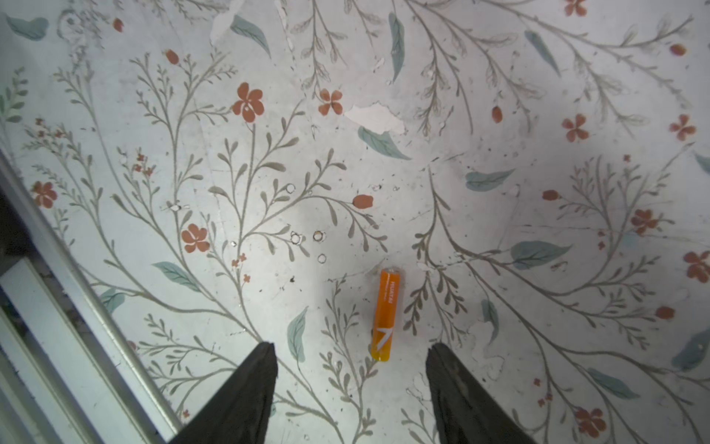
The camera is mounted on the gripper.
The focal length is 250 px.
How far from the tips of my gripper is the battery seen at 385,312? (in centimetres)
about 3.8 cm
